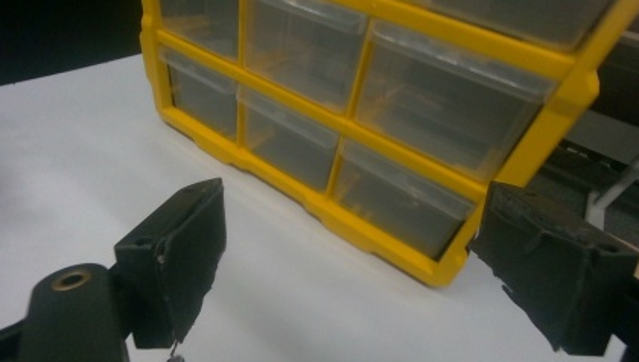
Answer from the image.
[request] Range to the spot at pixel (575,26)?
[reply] About 6.7 inches
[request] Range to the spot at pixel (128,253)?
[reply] About 2.5 inches
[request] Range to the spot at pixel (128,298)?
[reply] About 2.6 inches
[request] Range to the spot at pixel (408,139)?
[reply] About 10.0 inches
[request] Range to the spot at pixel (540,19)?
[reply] About 6.9 inches
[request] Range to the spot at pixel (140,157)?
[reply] About 14.8 inches
